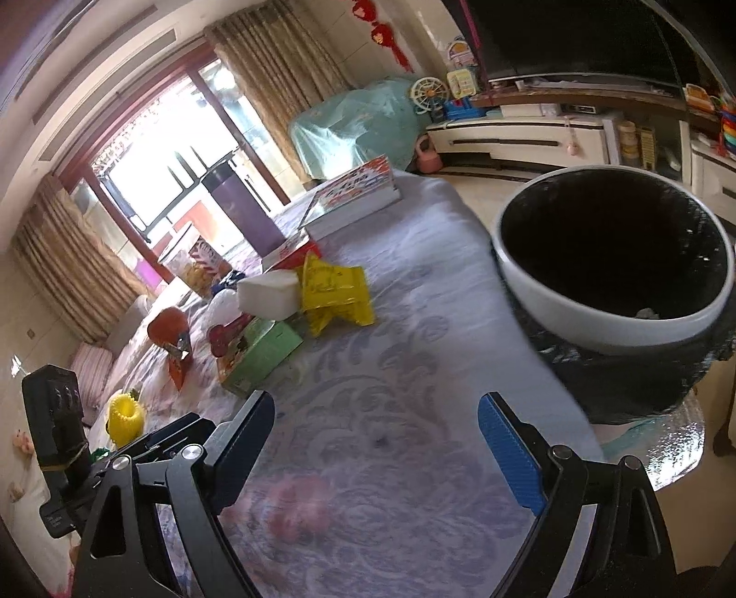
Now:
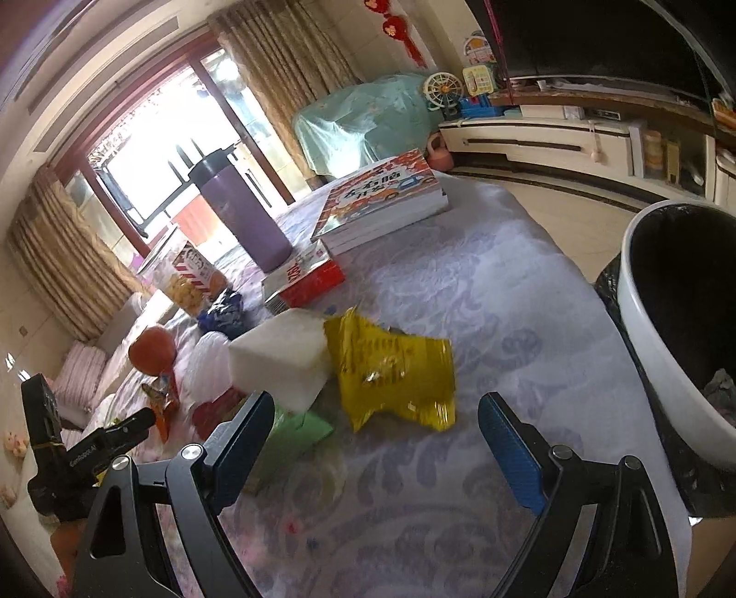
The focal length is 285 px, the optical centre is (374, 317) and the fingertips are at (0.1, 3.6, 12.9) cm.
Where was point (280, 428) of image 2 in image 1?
[266, 336]
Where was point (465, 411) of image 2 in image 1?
[381, 316]
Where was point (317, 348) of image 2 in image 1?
[291, 282]
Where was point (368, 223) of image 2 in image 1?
[339, 215]
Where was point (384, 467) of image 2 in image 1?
[329, 355]
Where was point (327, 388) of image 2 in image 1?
[300, 316]
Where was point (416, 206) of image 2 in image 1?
[375, 199]
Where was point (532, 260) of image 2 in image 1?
[441, 226]
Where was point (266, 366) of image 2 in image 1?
[261, 293]
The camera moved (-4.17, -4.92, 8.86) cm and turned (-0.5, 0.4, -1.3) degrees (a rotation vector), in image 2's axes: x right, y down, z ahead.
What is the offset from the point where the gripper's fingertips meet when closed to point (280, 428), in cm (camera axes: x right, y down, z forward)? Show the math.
In image 1: (266, 336)
Lens distortion: too large to triangulate
Estimated depth ≈ 13.8 cm
Right of the camera ≈ -5.0 cm
Down from the camera ≈ 6.0 cm
From the fingertips = (right, down, depth) - fingertips = (-5.0, 6.0, 13.8) - (0.1, 3.6, 12.9) = (-5.1, 2.4, 0.9) cm
Would the fingertips close on that exact spot? no
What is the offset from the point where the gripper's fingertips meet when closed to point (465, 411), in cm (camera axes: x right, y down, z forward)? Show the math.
In image 1: (381, 316)
Lens distortion: too large to triangulate
Estimated depth ≈ 13.0 cm
Right of the camera ≈ 4.5 cm
Down from the camera ≈ 4.6 cm
From the fingertips = (right, down, depth) - fingertips = (4.5, 4.6, 13.0) - (0.1, 3.6, 12.9) = (4.4, 1.0, 0.1) cm
Would the fingertips close on that exact spot? maybe
